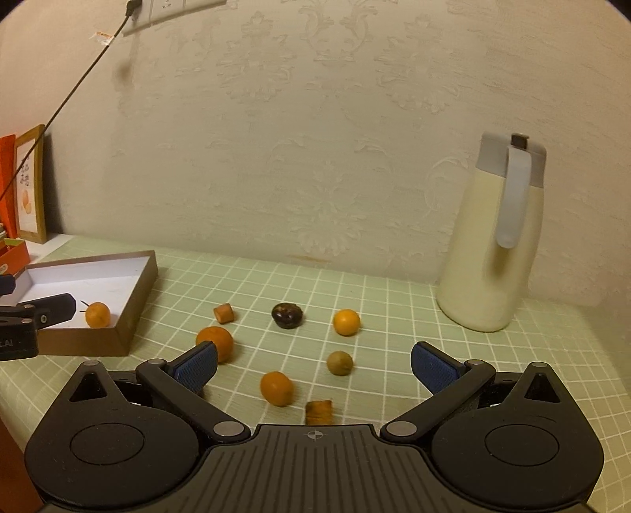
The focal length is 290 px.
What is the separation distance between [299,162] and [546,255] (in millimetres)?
485

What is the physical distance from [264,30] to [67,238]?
730mm

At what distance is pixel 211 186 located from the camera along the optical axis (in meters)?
0.512

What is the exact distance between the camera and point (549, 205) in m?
0.391

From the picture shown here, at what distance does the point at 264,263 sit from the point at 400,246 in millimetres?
241

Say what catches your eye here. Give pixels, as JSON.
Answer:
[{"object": "cream thermos jug", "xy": [495, 241]}]

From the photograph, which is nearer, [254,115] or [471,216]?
[471,216]

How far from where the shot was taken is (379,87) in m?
0.380

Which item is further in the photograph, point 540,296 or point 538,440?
point 540,296

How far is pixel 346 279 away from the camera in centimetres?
48.7

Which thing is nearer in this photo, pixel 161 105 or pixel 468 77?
pixel 468 77

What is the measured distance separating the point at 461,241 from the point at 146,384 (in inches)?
15.36

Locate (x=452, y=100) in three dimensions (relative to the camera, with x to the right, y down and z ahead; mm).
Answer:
(210, -264, 363)

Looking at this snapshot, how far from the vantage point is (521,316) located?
0.408m

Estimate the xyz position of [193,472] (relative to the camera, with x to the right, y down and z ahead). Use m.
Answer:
(-0.023, 0.037, 0.043)

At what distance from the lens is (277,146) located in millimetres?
456

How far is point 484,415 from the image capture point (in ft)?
0.184

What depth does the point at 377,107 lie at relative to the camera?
396 millimetres
